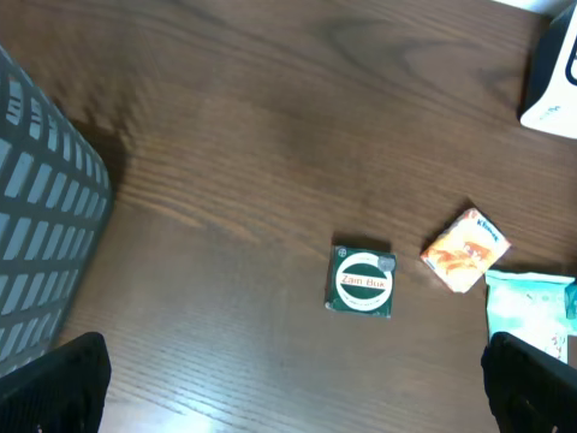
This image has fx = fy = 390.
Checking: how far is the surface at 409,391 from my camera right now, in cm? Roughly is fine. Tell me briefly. 39 centimetres or so.
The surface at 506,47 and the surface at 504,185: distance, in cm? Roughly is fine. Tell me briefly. ~17 centimetres
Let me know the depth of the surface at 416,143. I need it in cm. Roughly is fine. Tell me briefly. Looks like 43 centimetres.
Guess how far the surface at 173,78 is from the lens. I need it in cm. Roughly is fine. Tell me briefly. Approximately 43 centimetres.
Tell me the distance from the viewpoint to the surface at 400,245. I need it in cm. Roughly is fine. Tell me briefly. I'd say 42 centimetres.
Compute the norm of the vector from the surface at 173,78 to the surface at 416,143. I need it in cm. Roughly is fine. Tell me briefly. They're about 28 centimetres apart.
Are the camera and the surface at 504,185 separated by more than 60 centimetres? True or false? False
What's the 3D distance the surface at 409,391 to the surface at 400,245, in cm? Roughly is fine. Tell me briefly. Just about 15 centimetres.
